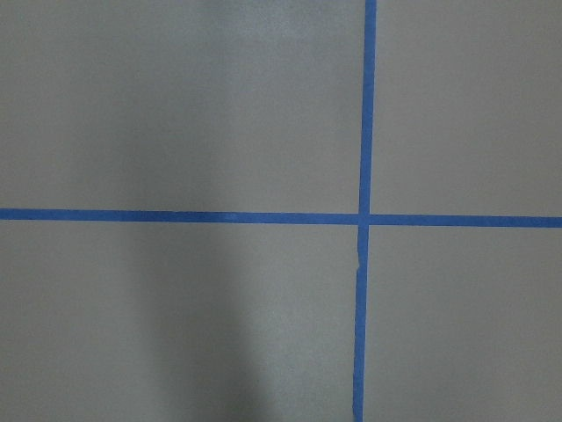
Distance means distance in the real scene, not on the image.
Between the spot at (373, 400) and the spot at (30, 82), what's the distance?
Approx. 425 mm
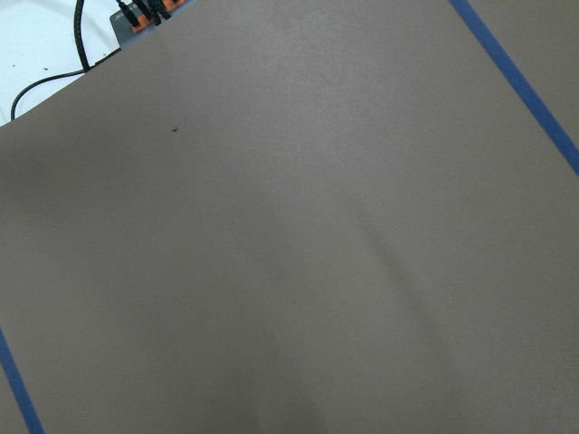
Between the spot at (139, 233) and the spot at (336, 177), what's the distance?
Approx. 143 mm
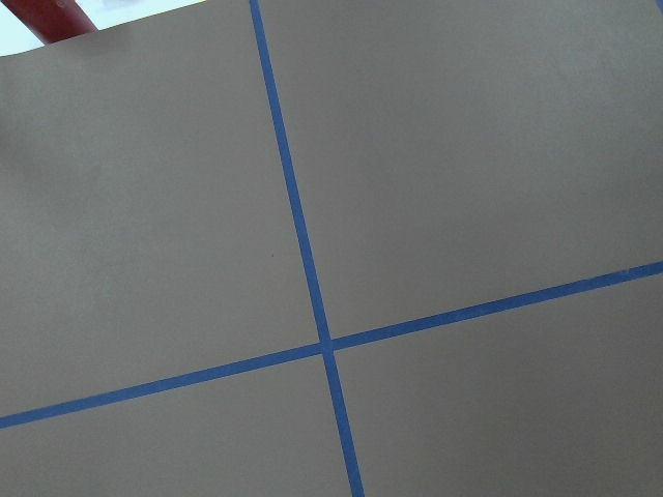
Between the spot at (159, 312) and the spot at (224, 166), what's the distance?
Approx. 155 mm
